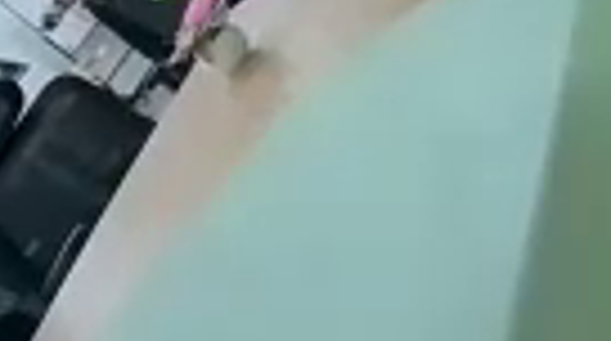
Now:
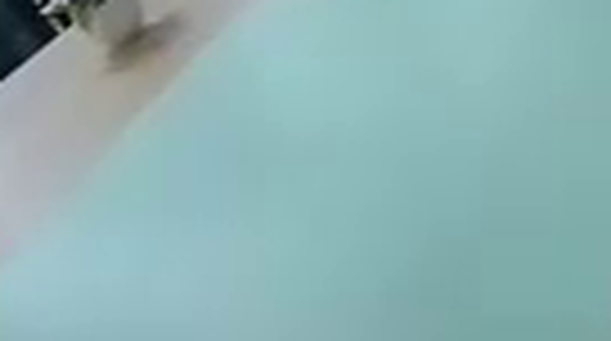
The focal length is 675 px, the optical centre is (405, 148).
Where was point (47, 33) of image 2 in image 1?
[146, 124]
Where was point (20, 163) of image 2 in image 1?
[203, 167]
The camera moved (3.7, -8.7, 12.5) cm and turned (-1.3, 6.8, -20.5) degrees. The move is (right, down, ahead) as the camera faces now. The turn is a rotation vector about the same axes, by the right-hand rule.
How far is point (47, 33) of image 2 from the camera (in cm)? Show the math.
Match in image 1: (146, 124)
Lens distortion: too large to triangulate
Depth ≈ 133.1 cm
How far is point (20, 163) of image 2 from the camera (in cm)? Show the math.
Match in image 1: (203, 167)
Lens distortion: too large to triangulate
Depth ≈ 46.6 cm
